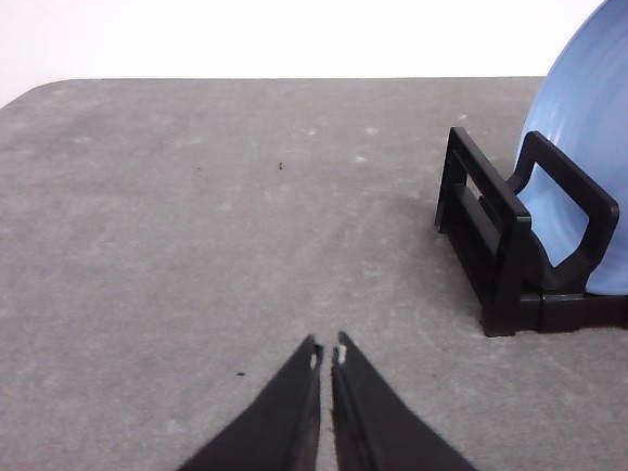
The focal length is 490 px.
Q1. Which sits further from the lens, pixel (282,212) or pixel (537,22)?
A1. pixel (537,22)

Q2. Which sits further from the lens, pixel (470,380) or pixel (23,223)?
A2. pixel (23,223)

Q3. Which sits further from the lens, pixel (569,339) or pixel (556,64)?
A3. pixel (556,64)

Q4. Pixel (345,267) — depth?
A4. about 33.2 cm

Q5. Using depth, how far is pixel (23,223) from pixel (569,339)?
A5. about 38.9 cm

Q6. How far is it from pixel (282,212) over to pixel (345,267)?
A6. about 8.7 cm

